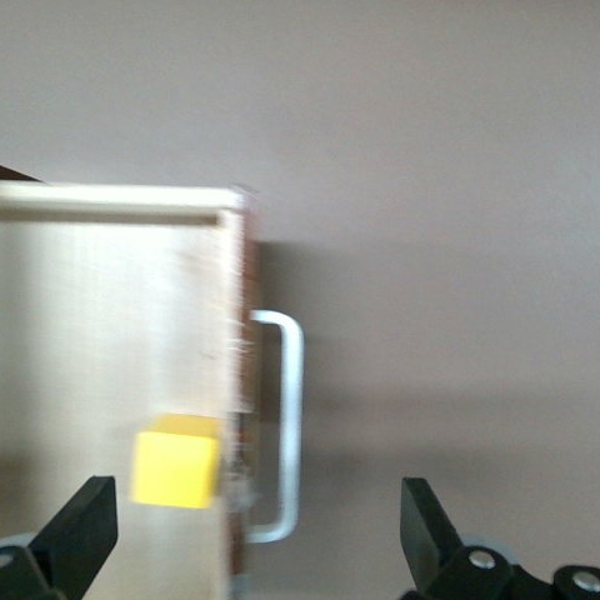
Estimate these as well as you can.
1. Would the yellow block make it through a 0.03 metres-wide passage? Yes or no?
No
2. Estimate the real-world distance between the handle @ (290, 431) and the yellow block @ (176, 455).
0.180 metres
